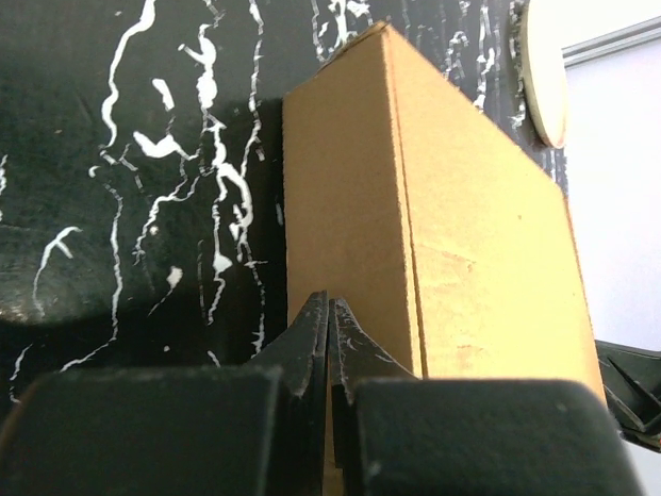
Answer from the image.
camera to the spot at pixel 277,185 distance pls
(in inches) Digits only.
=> 7.6
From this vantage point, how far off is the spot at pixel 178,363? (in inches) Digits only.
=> 5.9
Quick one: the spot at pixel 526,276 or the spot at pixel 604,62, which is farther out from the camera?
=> spot at pixel 604,62
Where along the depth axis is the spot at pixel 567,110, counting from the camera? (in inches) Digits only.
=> 26.0
